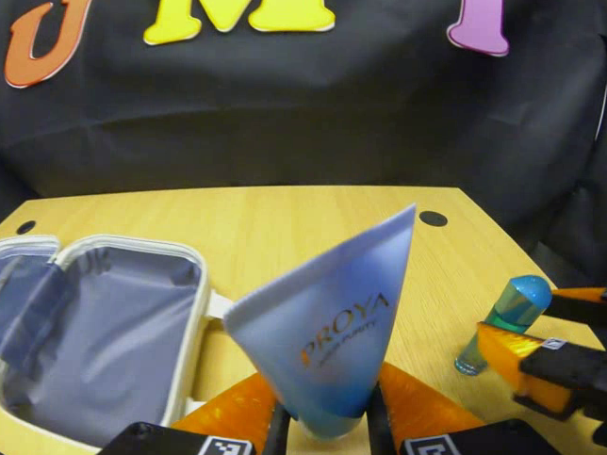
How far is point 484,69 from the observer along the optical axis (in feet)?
1.372

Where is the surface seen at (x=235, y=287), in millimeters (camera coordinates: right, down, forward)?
(-82, 80, 341)

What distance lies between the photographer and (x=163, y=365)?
243 mm

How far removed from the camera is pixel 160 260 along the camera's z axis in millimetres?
324

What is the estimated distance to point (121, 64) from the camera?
1.258 feet

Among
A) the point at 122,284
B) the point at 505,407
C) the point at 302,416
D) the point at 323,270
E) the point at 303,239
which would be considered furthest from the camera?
the point at 303,239

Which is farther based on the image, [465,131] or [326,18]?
[465,131]

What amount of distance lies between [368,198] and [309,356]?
19.12 inches

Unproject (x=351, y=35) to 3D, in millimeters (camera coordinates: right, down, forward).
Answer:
(68, -364, 395)

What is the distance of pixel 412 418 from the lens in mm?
79

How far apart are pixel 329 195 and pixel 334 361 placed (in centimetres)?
47.9

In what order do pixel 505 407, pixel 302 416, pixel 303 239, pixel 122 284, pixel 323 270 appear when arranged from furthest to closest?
pixel 303 239
pixel 122 284
pixel 505 407
pixel 302 416
pixel 323 270

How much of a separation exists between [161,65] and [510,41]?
656 millimetres

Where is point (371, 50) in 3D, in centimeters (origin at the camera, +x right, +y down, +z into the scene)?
(10.5, -34.1, 41.2)

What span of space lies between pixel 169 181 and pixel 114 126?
0.172 meters

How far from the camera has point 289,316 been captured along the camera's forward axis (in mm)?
69

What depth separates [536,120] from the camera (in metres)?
0.466

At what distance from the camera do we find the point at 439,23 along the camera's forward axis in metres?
0.369

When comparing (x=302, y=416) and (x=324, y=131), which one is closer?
(x=302, y=416)

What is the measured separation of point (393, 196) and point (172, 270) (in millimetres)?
412

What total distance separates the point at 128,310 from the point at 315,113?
0.439 metres

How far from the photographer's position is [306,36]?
15.58 inches

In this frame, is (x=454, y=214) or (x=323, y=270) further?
(x=454, y=214)
